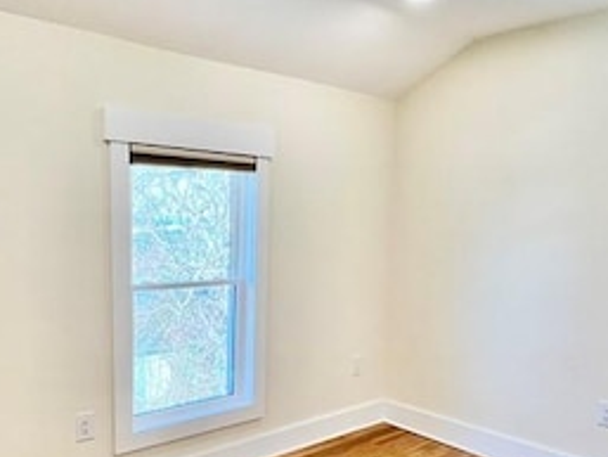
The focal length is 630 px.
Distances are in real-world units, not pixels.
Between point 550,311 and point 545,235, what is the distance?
395mm

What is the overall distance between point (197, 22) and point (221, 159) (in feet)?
2.11

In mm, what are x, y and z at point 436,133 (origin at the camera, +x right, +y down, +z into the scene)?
(773, -531, 3830)

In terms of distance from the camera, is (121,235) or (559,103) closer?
(121,235)

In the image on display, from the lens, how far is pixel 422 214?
12.8 feet

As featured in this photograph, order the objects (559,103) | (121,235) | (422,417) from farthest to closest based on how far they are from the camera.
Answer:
(422,417) > (559,103) > (121,235)

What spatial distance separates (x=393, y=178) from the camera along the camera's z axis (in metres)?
4.06

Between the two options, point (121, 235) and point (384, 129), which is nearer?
point (121, 235)

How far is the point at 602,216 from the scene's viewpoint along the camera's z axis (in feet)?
10.3

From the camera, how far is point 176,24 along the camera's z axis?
9.14 ft

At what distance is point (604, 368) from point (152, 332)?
2.22 metres

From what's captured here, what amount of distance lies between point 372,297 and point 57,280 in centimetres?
205

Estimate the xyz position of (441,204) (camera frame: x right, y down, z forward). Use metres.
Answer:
(0.81, -0.12, 3.80)

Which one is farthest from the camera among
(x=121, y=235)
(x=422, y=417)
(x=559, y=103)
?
(x=422, y=417)

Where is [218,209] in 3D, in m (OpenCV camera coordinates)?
(-0.44, -0.08, 3.28)

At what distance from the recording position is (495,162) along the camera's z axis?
354cm

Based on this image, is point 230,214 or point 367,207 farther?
point 367,207

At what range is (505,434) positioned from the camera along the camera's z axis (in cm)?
345

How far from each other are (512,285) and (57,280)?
2.33m

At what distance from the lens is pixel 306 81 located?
3.54 metres

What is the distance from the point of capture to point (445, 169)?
378 centimetres

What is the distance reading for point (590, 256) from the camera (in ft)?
10.4

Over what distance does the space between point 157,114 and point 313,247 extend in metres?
1.20
